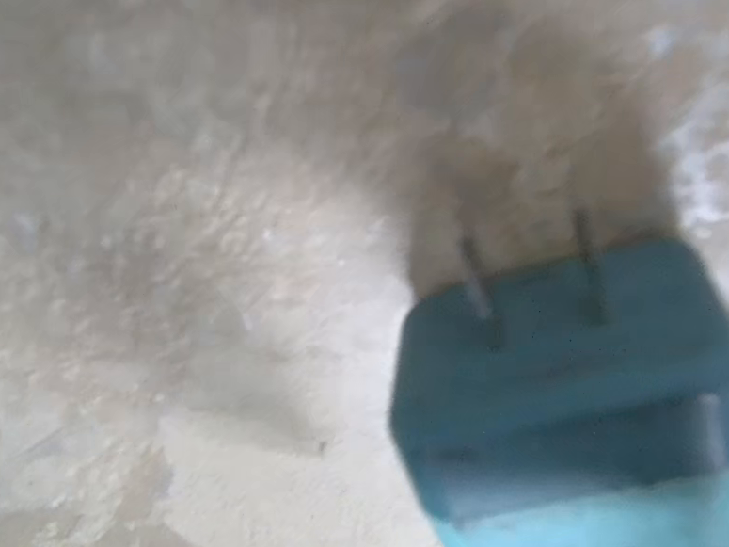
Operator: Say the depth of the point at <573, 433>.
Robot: 6.5 centimeters
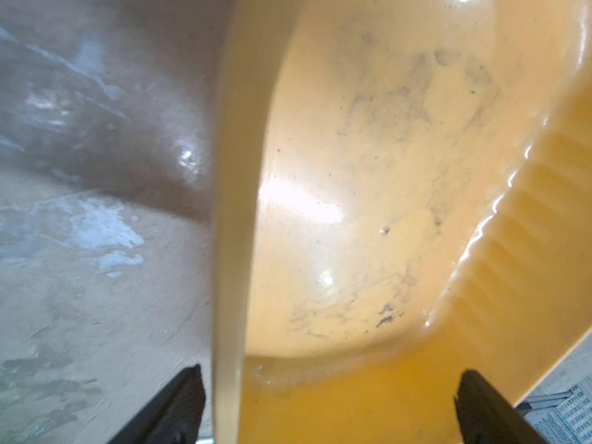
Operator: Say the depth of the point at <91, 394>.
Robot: 17.0 centimeters
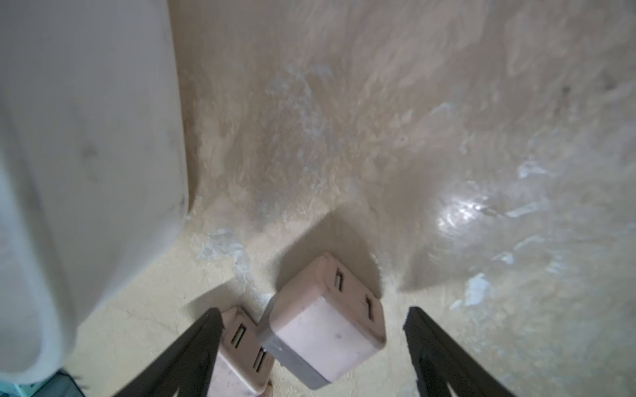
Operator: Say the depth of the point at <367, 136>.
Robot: 8.7 centimeters
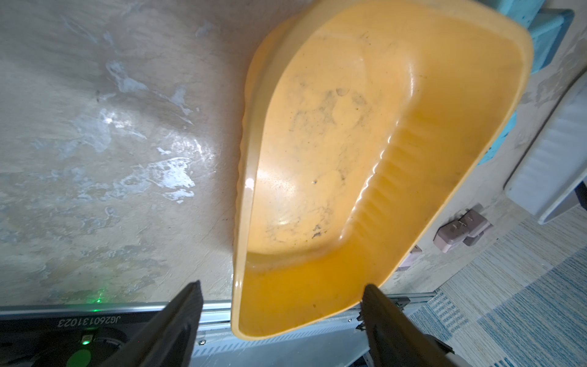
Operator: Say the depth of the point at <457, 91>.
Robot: 13.9 centimeters
